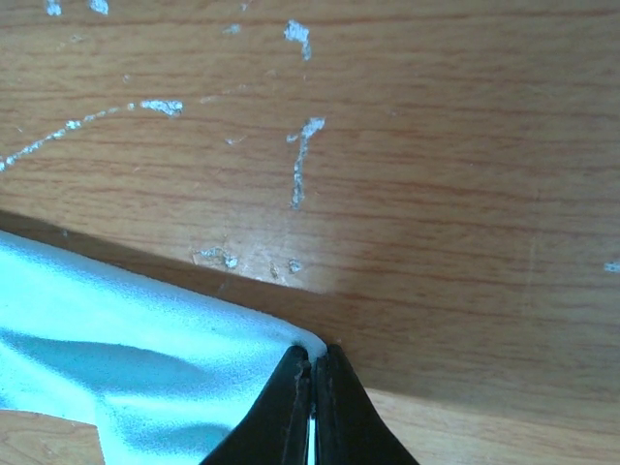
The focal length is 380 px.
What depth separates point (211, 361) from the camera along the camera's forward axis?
0.101 meters

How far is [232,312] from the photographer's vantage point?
9.5 centimetres

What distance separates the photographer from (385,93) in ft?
0.237

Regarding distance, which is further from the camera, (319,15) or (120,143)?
(120,143)

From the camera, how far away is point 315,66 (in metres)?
0.074

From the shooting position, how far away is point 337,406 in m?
0.064

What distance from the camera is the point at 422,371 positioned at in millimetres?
91

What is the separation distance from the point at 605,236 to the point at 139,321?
109mm

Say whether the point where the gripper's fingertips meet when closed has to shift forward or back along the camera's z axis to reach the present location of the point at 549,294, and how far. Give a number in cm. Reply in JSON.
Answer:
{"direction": "back", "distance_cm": 1.9}

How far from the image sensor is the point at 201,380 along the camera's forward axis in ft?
0.338

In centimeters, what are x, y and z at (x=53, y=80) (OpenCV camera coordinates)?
(-6.2, -3.6, 9.0)

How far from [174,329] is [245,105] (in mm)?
61

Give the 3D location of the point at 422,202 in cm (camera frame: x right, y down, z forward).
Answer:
(2.3, -0.6, 7.7)

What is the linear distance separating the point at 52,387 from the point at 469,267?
13.0cm

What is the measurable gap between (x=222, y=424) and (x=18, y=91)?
0.104m

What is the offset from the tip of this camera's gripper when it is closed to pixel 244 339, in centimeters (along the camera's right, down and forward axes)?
(-1.8, -0.5, -0.1)

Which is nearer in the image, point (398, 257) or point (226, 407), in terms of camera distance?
point (398, 257)

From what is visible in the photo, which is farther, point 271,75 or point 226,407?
point 226,407

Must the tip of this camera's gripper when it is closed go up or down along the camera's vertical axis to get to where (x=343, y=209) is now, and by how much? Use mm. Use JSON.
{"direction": "up", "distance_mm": 37}

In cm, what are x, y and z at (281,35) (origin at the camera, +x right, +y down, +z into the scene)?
(-0.6, -3.8, 7.3)

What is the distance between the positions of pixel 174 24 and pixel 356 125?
0.043 m

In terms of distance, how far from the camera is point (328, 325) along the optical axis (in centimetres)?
9.3

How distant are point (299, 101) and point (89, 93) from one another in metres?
0.052

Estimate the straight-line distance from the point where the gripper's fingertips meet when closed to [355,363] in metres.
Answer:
0.010

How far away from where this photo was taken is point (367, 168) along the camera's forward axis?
78mm
